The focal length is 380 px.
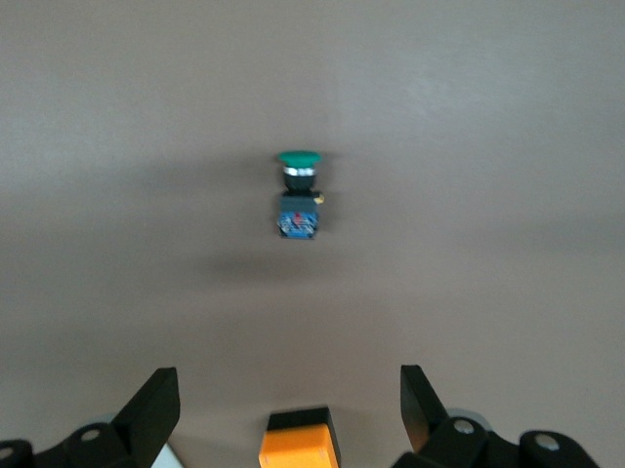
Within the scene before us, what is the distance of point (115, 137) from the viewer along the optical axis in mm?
361

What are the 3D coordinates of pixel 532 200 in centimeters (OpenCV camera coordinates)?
(20.2, -3.3, 34.8)

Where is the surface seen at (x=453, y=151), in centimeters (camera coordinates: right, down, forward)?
(12.6, -7.6, 34.2)

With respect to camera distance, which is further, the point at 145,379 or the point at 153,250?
the point at 145,379

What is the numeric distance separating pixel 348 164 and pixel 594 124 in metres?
0.22

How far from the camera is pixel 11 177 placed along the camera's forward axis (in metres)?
0.38

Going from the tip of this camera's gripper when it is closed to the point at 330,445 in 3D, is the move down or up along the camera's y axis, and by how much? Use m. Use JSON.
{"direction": "down", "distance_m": 0.159}

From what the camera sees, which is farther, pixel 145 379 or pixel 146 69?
pixel 145 379

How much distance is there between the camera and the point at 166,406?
0.452 ft

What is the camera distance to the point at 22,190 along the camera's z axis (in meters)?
0.38

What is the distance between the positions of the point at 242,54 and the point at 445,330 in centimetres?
33.2

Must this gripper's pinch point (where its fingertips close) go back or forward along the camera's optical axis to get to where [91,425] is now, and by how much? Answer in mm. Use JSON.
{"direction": "back", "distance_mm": 57}

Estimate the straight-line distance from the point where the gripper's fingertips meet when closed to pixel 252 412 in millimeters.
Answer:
319

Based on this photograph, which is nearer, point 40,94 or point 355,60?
point 355,60

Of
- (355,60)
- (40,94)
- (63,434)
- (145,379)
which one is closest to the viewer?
(355,60)

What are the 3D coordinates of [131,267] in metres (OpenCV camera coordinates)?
(-0.194, 0.034, 0.398)

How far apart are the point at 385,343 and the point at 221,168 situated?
0.25 metres

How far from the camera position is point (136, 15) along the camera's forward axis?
1.080 feet

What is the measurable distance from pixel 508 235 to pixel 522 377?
16.2 cm

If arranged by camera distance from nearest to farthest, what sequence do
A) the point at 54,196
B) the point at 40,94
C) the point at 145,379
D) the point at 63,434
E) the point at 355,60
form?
the point at 355,60
the point at 40,94
the point at 54,196
the point at 145,379
the point at 63,434

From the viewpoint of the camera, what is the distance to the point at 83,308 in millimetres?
417

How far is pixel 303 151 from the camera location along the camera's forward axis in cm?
35.1

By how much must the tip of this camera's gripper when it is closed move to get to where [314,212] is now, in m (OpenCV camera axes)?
(0.011, -0.081, 0.181)

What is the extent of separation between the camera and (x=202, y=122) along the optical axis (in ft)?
1.15

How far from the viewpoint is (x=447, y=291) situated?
1.245 feet

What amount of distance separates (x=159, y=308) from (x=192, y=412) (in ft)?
0.45

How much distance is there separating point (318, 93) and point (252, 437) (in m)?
0.39
